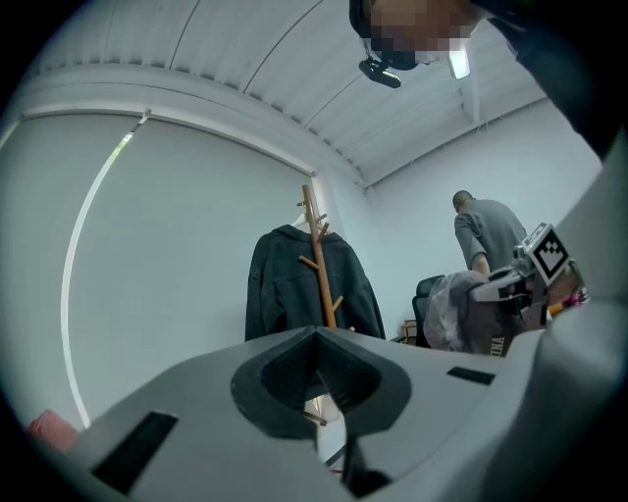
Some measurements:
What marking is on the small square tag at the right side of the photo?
It has a black-and-white blocky pattern, like a printed visual marker.
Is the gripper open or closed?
The gripper looks closed or nearly closed, with its two dark fingertips meeting at the front.
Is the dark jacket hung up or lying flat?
The dark jacket is hung up near the wooden coat rack.
Please report the distance between the lens and the spot at pixel column 319, row 266.
Somewhere near 23.1 inches.
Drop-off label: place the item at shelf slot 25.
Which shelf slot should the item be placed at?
The item should be placed at shelf slot 25.
